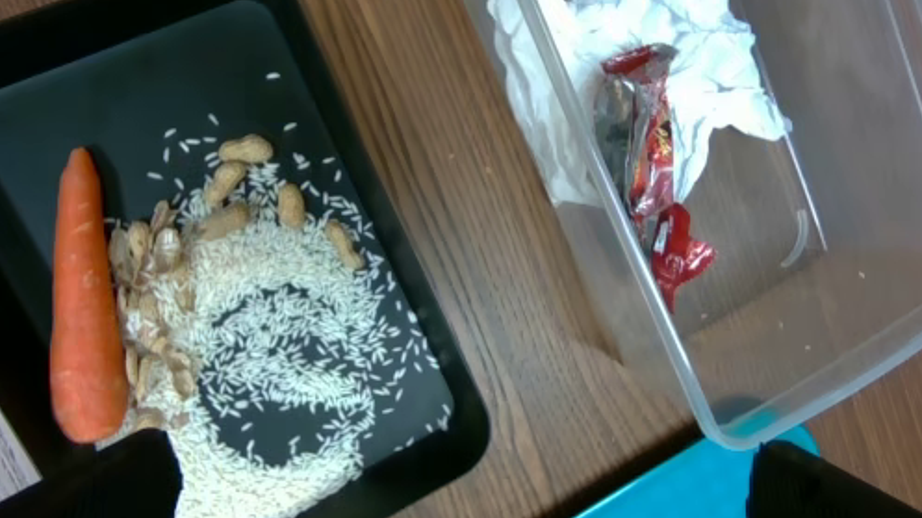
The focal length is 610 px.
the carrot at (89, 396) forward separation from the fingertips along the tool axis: 141 mm
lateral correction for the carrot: 169 mm left
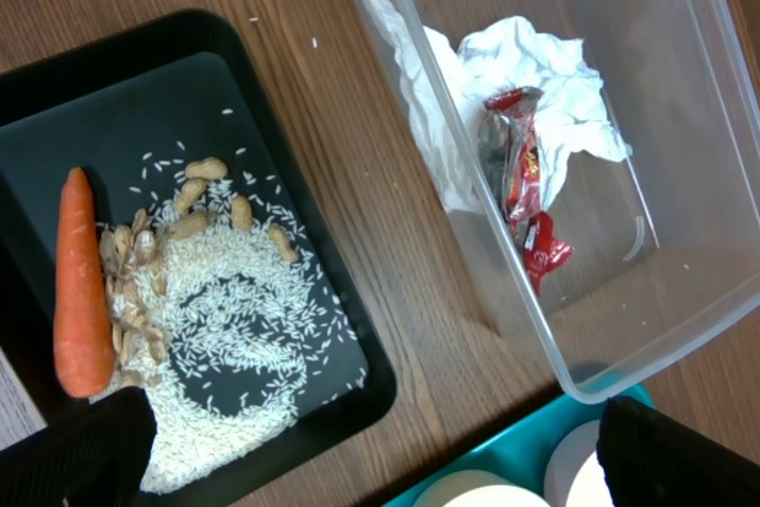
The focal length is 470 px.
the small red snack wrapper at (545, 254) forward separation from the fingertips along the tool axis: 213 mm
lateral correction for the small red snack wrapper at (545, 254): 112 mm right
